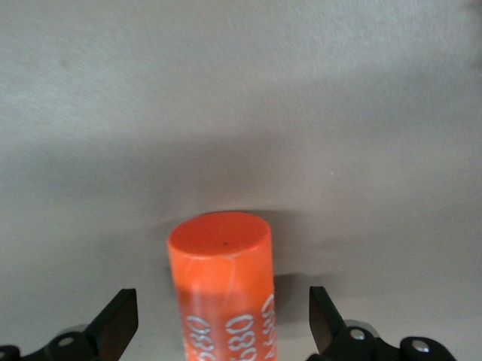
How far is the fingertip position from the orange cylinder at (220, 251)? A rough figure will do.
The orange cylinder at (220, 251) is 6 centimetres away.

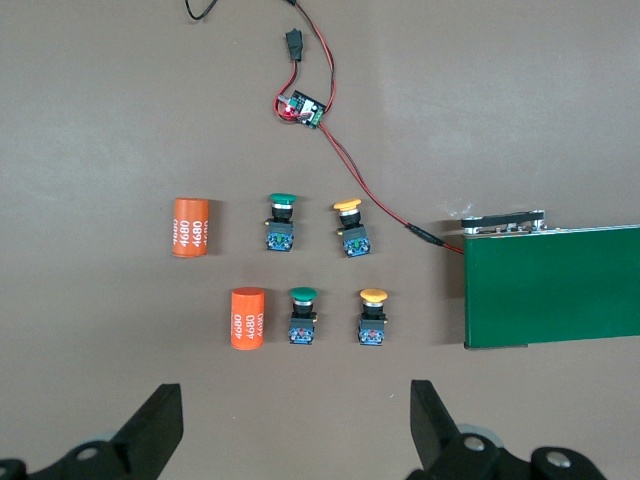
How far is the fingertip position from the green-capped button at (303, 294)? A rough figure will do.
The green-capped button at (303, 294) is 39 centimetres away.

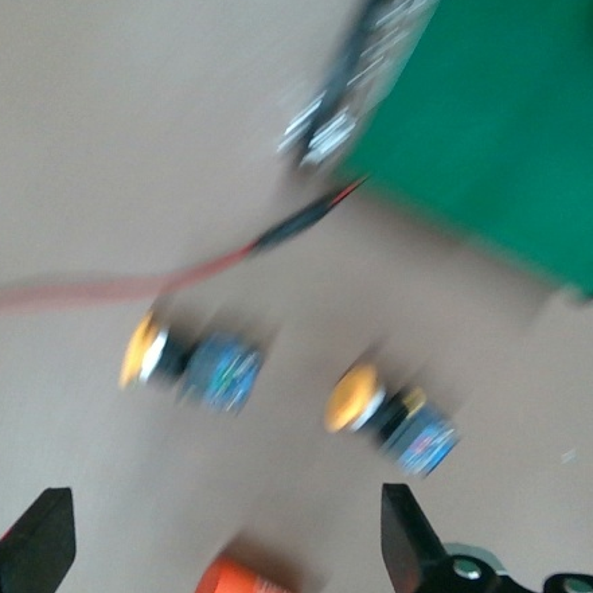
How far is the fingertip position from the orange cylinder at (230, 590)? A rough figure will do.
The orange cylinder at (230, 590) is 24 centimetres away.

